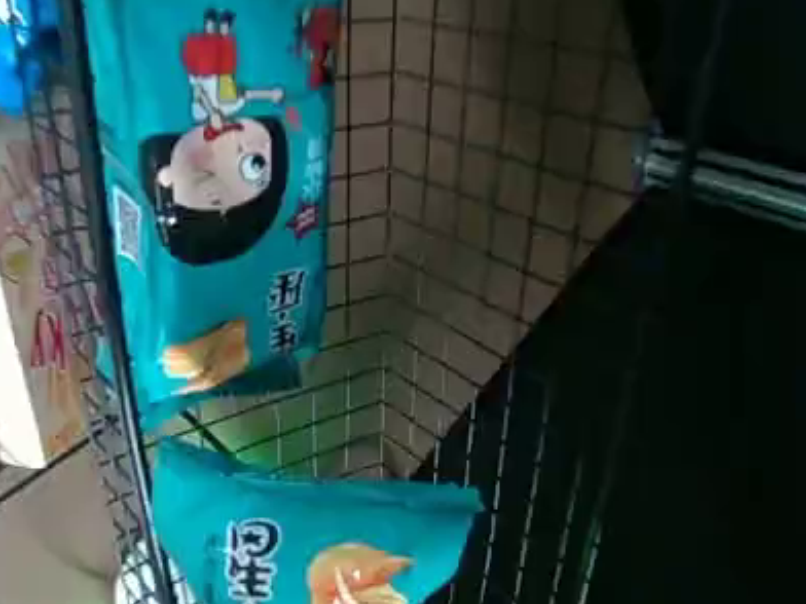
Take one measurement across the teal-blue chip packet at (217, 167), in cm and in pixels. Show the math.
Real span: about 4.5 cm
Endpoints: (103, 167), (325, 167)
Span in the image = 325 - 103 = 222 px
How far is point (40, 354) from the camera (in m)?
0.345
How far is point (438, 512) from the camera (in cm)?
13.7
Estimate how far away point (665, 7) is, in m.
0.710
